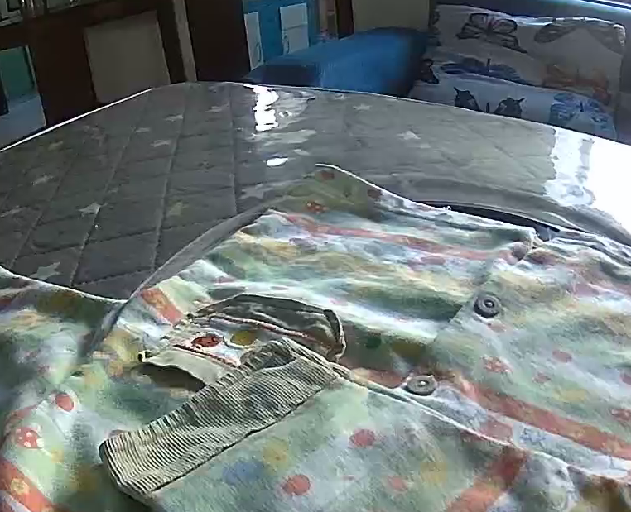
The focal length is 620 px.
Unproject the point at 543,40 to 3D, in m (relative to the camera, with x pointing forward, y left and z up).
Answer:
(1.685, -0.676, 0.669)

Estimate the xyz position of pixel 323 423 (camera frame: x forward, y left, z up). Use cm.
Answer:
(21.7, -0.3, -6.0)

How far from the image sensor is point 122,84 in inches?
122.12

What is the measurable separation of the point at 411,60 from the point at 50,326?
1772 millimetres

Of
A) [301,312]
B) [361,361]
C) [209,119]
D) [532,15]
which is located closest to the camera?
[361,361]

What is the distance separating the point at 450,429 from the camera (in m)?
0.22

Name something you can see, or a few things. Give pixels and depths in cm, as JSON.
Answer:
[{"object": "floral cardigan", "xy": [359, 394], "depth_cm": 23.7}]

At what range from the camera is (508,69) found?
5.687 ft

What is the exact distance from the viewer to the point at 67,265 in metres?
0.39

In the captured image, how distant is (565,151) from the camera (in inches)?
20.65

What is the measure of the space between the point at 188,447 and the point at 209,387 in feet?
0.12

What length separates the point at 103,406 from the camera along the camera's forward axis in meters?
0.25

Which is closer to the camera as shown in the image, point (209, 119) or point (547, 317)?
point (547, 317)

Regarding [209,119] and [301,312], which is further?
[209,119]

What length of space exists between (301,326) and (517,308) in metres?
0.11

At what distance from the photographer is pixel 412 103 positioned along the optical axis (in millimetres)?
666

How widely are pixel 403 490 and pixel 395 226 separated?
22.6 centimetres

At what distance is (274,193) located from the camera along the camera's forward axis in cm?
45.9
